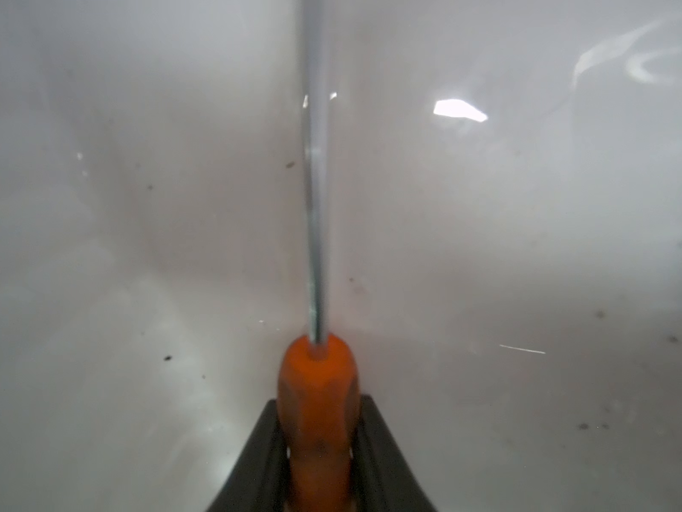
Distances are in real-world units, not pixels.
dist point (388, 292) to point (443, 135) ... 40 mm
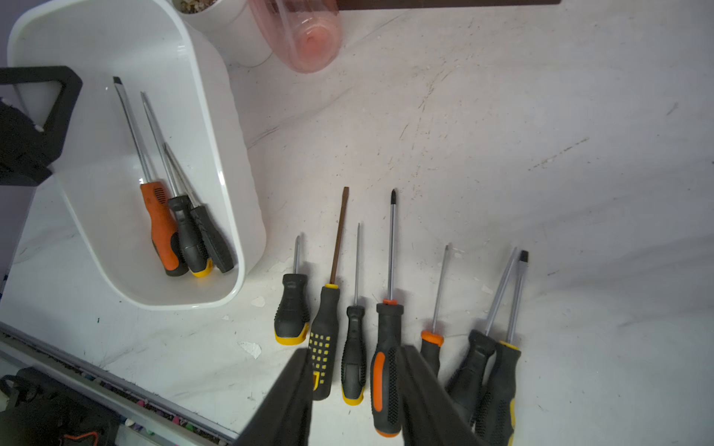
dist point (175, 272) to point (614, 394) ... 414 mm
